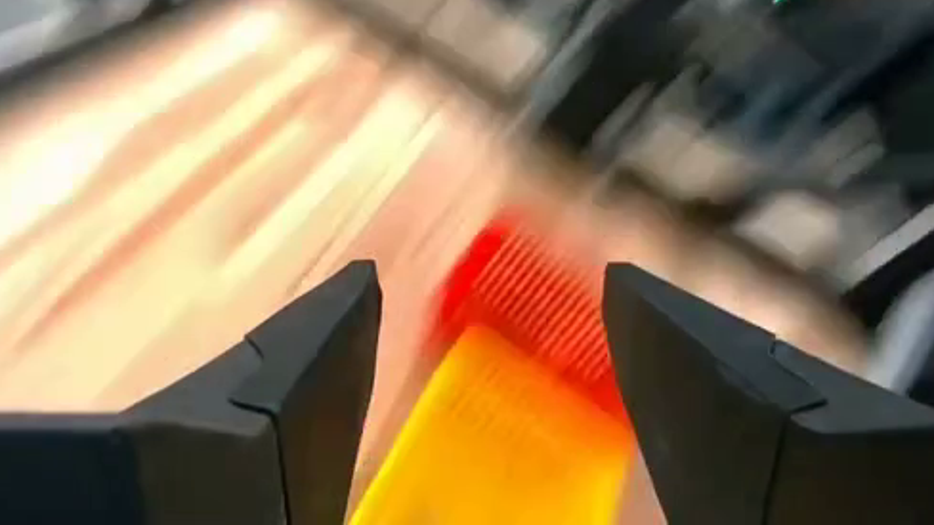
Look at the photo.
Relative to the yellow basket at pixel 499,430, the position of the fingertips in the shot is higher.
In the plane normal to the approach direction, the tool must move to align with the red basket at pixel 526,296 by 5.1cm right and 18.0cm down.
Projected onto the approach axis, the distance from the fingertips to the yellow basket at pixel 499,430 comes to 20.0cm.
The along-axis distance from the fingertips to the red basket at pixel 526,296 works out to 31.0cm.
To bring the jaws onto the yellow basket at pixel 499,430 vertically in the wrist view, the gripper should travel 20.7cm down.
